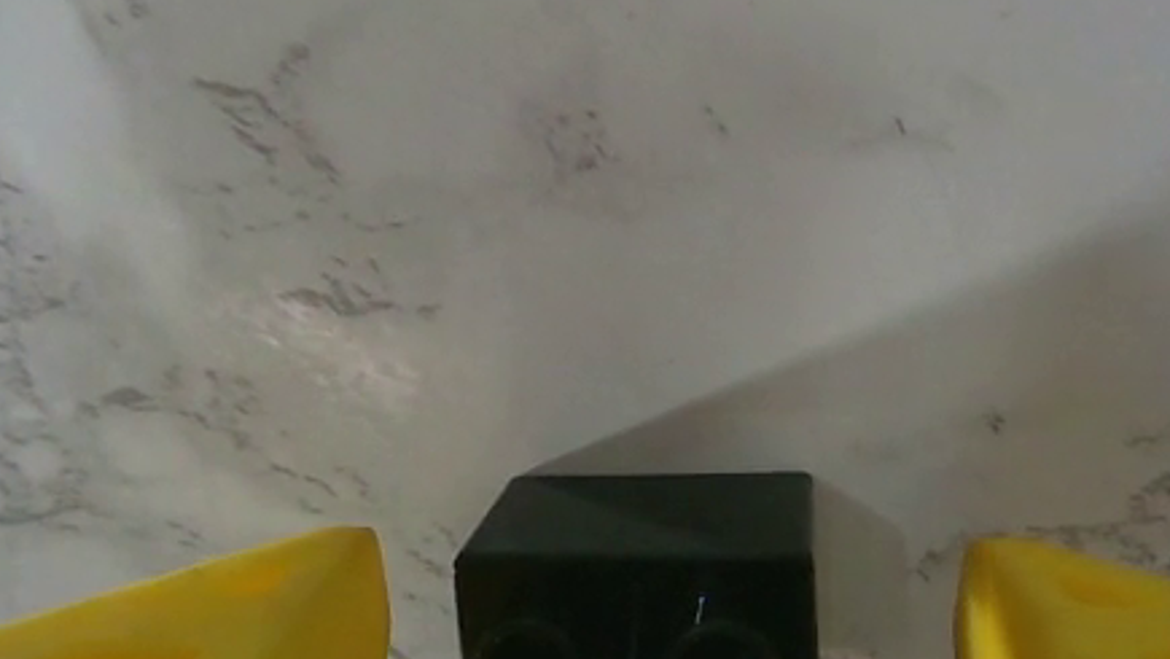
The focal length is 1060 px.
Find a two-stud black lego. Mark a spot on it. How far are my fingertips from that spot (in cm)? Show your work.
Where the fingertips would meet: at (673, 589), depth ≈ 9.3 cm
Two-stud black lego: at (633, 609), depth ≈ 8.7 cm
Ahead = object depth - fingertip depth = 8.7 - 9.3 = -0.6 cm
Right of the fingertips ≈ -0.3 cm
Down from the fingertips ≈ -0.1 cm
Straight-line distance = √(ahead² + right² + down²) = √((-0.6)² + (-0.3)² + (-0.1)²) = 0.7 cm
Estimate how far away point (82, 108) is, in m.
0.113
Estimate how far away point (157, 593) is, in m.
0.077
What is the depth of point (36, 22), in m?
0.113
